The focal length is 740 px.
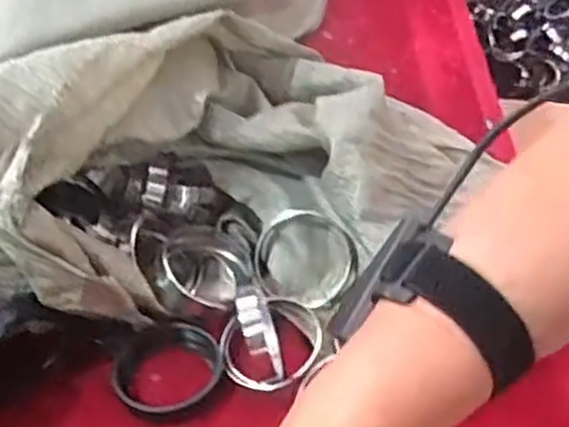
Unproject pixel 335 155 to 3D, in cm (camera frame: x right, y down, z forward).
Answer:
(3.4, -3.8, 49.6)

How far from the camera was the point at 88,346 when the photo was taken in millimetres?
515

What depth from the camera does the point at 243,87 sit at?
0.592m

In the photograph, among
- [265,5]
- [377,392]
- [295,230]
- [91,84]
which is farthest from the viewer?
[265,5]

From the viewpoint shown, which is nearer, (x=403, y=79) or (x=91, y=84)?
(x=91, y=84)

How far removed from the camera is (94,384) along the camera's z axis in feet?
1.632

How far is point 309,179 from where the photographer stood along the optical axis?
577 mm

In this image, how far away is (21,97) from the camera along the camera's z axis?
52.0 cm

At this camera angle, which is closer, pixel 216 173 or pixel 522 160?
pixel 522 160

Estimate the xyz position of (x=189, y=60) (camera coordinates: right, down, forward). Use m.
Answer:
(-0.073, -0.118, 0.578)

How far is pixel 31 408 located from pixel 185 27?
274 millimetres

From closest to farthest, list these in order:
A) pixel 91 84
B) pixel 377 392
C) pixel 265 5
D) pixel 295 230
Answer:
pixel 377 392 < pixel 91 84 < pixel 295 230 < pixel 265 5

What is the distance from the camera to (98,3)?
675 mm

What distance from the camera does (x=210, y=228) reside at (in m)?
0.565

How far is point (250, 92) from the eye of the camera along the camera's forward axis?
59.2cm

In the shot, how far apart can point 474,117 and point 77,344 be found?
538mm

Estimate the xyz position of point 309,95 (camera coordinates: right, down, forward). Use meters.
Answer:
(0.020, -0.094, 0.592)

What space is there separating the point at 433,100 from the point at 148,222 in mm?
439

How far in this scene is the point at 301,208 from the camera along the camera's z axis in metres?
0.567

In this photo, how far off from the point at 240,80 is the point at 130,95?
0.109 metres

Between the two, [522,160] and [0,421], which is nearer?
[522,160]

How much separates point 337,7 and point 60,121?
513mm

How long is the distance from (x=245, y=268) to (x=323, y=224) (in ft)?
0.228
